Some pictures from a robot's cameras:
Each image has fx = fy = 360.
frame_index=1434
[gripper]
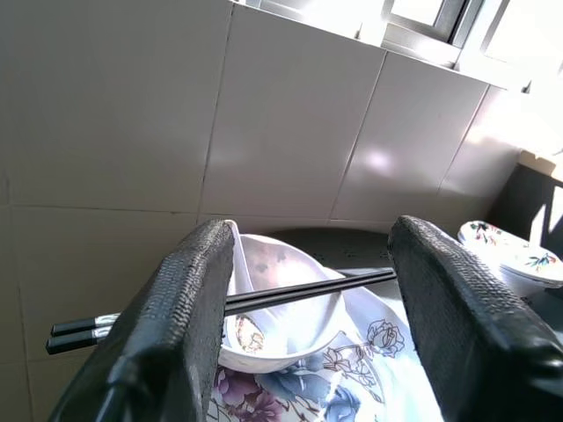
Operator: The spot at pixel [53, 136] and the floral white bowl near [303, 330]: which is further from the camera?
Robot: the spot at pixel [53, 136]
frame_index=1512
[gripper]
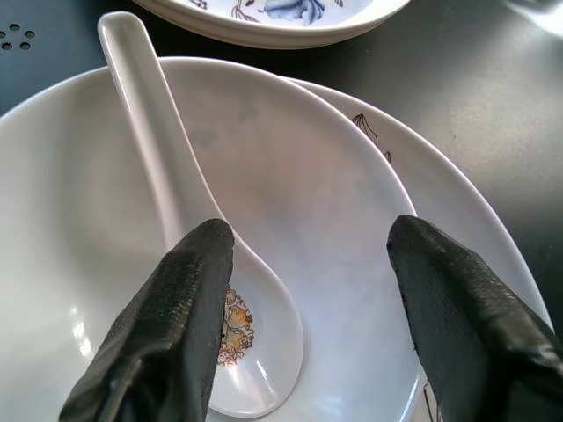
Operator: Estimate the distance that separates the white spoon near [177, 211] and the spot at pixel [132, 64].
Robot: roughly 4.9 cm
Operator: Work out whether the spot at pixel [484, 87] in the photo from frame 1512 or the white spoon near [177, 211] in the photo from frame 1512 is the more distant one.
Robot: the spot at pixel [484, 87] in the photo from frame 1512
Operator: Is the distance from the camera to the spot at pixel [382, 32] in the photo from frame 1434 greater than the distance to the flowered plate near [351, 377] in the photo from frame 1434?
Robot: yes
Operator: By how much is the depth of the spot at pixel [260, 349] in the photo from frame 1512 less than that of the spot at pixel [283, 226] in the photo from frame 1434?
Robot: 36.9 cm
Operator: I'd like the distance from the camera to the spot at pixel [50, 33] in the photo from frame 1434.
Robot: roughly 29.5 cm
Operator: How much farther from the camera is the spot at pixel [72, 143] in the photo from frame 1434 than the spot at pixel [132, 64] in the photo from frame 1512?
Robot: 23.1 cm
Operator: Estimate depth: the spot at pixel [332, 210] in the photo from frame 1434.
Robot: roughly 51.8 cm
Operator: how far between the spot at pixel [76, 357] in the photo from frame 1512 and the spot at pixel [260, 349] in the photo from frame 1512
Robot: roughly 5.9 cm
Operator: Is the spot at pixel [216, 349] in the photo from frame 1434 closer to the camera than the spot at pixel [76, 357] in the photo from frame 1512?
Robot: yes
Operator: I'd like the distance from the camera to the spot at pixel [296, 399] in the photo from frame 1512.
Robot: roughly 12.3 cm
